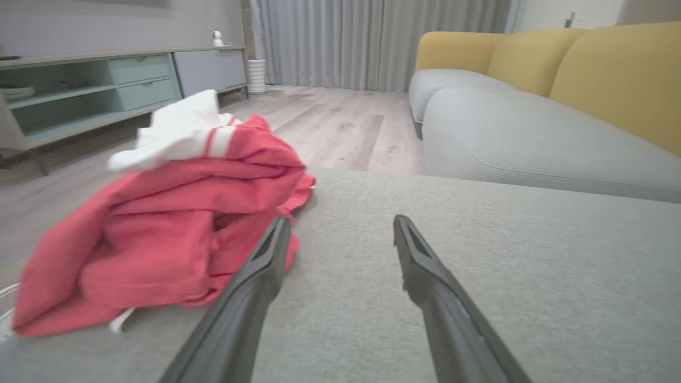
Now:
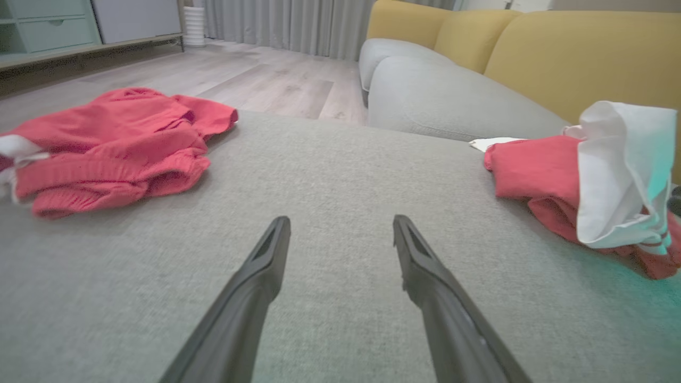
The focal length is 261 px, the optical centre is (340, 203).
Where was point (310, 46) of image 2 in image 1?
[359, 82]
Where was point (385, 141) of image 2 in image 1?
[465, 199]
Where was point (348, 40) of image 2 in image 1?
[396, 73]
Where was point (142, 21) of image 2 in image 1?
[215, 77]
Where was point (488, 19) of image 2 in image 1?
[548, 40]
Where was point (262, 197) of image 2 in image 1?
[352, 281]
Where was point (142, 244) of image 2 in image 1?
hidden
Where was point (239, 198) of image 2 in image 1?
[330, 282]
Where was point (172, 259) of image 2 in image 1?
[277, 361]
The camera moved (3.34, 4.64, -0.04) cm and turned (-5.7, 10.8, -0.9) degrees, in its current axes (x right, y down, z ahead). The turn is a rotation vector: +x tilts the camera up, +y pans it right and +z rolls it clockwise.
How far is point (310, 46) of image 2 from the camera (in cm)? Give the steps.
In image 1: (359, 82)
Lens distortion: small
Corrected for the turn = (359, 82) rotated by (5.7, -10.8, 0.9) degrees = (312, 48)
Shift in x = 312 - 310 = 2 px, too small to triangulate
Estimated depth ≈ 321.8 cm
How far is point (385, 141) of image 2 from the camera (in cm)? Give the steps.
In image 1: (465, 199)
Lens distortion: small
Corrected for the turn = (465, 199) rotated by (5.7, -10.8, 0.9) degrees = (410, 175)
Shift in y = 175 - 141 = 34 px
Pixels from centre = 175 - 203 = -28 px
Depth = (focal length · move down - pixels from centre · move ahead) / shift = (261 · 4.64 - (-28) · (-0.04)) / 34 = (1211.04 - 1.12) / 34 = 1209.92 / 34 = 35.6 cm
